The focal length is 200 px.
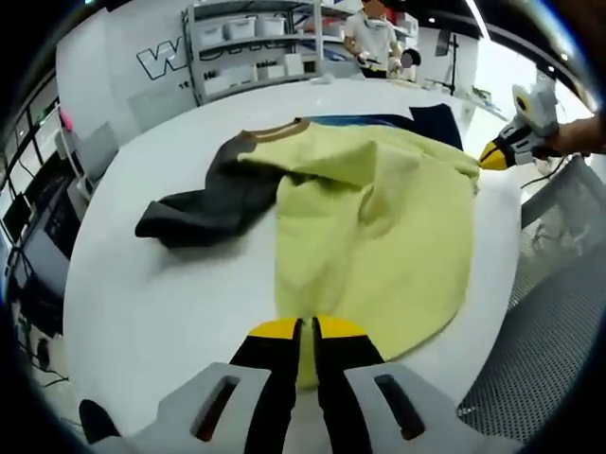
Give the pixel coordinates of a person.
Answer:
(374,33)

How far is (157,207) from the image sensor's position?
149 mm

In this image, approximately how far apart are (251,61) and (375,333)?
306.8 centimetres

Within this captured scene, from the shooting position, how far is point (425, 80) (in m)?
1.36

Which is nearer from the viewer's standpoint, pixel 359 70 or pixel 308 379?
pixel 308 379

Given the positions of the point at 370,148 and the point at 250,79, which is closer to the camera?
the point at 370,148

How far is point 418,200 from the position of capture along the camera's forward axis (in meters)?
0.18

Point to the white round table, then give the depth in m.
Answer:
(142, 303), 0.129 m

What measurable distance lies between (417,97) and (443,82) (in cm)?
130.4

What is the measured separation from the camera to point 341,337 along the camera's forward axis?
8.4 centimetres

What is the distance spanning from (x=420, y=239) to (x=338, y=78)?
1420 millimetres

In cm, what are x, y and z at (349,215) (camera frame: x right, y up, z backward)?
(3.7, 1.0, -17.2)

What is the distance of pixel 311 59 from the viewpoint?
222.3 centimetres

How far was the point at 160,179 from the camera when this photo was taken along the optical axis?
10.90 inches

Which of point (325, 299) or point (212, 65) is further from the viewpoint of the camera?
point (212, 65)

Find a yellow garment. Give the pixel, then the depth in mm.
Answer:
(379, 236), 164 mm

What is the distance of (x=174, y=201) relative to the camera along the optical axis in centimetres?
18.7

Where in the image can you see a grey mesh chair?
(559,312)

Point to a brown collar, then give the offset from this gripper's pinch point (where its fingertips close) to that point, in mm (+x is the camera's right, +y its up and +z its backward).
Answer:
[275, 130], offset (-57, 232, -219)

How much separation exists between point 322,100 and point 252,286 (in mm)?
601

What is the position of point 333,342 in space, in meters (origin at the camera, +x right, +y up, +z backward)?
(0.012, -0.052, -0.079)

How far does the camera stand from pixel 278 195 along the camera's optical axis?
0.19 m
